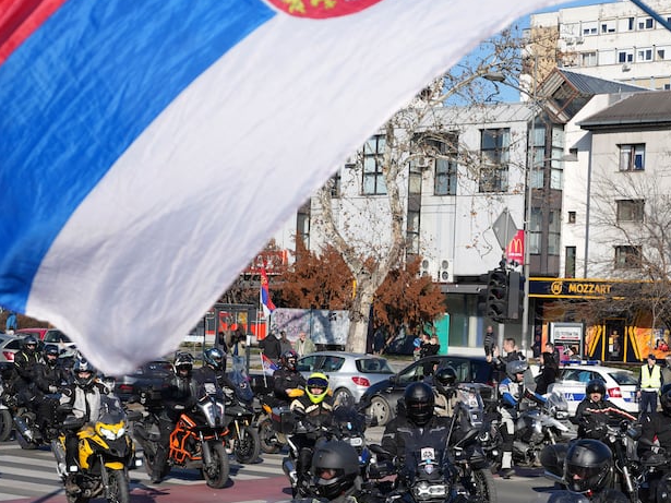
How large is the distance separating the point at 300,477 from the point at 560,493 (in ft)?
15.8

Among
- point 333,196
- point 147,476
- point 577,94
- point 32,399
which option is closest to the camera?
point 147,476

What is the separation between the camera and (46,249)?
12.8 ft

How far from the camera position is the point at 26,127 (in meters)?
4.04

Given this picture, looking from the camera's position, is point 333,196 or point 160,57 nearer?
point 160,57

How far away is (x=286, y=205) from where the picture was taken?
12.3ft

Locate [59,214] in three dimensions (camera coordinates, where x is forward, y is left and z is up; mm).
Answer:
(3923, 731, 95)

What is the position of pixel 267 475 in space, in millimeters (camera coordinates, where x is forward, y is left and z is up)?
(21282, 1005, -3357)

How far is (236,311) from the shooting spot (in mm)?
58632

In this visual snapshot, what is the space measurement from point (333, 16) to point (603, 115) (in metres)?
56.8

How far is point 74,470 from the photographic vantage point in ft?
55.9

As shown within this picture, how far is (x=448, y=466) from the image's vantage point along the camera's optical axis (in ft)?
37.7

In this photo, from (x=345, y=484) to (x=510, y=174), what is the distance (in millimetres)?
53252

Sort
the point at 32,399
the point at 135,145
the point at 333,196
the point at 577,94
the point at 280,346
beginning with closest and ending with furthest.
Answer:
the point at 135,145, the point at 32,399, the point at 280,346, the point at 333,196, the point at 577,94

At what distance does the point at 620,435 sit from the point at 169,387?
677 centimetres

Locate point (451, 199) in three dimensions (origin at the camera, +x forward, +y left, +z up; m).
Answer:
(62.54, -5.13, 2.32)

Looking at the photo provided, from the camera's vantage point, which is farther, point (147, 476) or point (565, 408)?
point (565, 408)

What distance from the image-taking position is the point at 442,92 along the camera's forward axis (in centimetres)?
3996

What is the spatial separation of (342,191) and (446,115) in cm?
497

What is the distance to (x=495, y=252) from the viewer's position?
60.1 meters

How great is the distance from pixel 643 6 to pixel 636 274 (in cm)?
5162

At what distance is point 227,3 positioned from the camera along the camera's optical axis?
4017 millimetres
